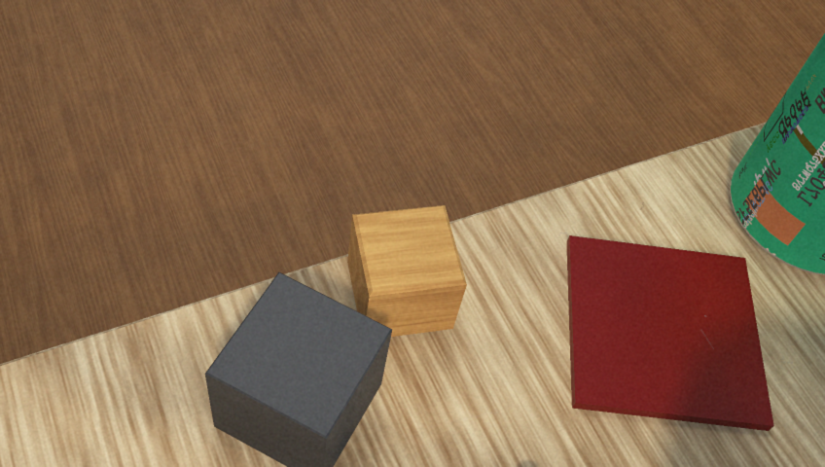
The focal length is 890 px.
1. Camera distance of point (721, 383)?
12.6 in
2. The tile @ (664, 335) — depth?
12.9 in
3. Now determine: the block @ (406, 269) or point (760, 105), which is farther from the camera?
point (760, 105)
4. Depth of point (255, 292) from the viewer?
12.8 in
